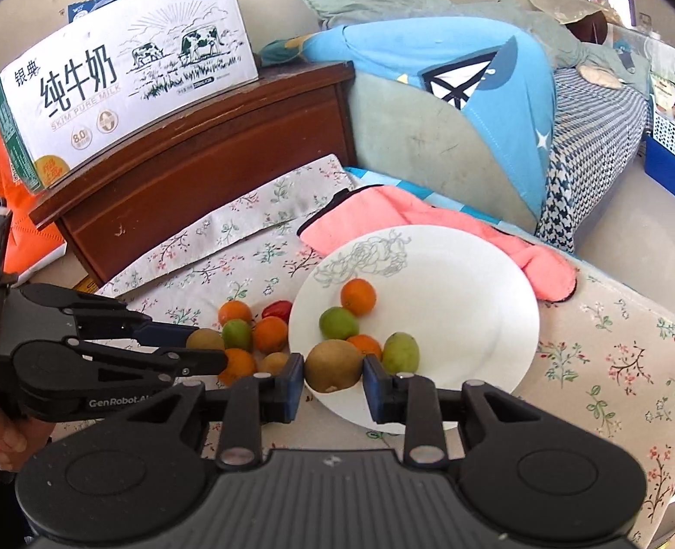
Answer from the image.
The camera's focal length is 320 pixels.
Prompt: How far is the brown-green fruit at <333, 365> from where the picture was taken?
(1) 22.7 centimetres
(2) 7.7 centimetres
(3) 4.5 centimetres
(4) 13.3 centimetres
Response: (4)

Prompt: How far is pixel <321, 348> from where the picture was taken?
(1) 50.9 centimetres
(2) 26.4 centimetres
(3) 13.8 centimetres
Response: (3)

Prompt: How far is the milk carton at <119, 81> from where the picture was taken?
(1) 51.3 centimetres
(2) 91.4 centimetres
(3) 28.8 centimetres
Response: (3)

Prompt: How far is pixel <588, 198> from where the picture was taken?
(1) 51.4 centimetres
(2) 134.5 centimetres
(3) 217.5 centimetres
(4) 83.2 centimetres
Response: (1)

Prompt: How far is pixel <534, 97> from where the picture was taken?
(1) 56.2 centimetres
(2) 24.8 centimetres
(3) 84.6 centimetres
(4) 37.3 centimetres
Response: (2)

